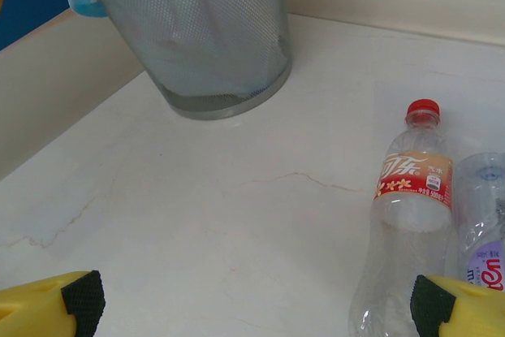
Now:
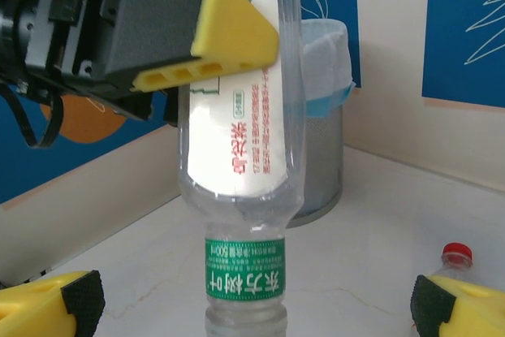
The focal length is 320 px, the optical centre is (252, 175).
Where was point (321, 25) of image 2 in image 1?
out of view
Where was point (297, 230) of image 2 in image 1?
[244, 116]
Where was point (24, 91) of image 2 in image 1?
moved
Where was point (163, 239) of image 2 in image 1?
[90, 153]
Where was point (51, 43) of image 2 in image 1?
moved
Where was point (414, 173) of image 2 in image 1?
[371, 33]
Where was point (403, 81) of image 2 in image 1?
out of view
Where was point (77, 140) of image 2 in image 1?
out of view
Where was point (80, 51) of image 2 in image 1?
moved
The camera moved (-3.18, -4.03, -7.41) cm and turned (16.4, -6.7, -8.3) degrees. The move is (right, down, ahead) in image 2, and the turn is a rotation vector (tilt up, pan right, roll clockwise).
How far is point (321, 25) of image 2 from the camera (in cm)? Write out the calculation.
Match in image 1: out of view, so can't triangulate
Depth by eye ~ 50.8 cm
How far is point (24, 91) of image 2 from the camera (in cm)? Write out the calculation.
Match in image 1: it moved, so can't triangulate
Depth by eye ~ 17.2 cm
